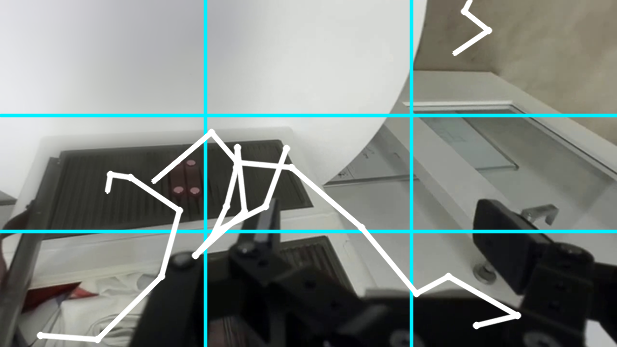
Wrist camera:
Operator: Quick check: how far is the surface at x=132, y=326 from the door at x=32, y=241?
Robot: About 6.5 inches.
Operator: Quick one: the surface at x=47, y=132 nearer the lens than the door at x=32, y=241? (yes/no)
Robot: No.
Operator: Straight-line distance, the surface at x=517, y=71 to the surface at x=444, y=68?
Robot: About 20.6 inches.
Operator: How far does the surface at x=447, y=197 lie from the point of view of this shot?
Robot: About 37.0 inches.
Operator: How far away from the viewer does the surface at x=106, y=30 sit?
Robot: About 22.3 inches.
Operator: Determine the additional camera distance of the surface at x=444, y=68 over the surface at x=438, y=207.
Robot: About 25.3 inches.
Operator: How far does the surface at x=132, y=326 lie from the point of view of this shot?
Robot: About 17.8 inches.
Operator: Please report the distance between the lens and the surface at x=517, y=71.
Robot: About 78.4 inches.
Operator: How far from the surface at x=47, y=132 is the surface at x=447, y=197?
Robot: About 35.3 inches.
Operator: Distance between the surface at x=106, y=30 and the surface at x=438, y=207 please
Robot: About 39.9 inches.
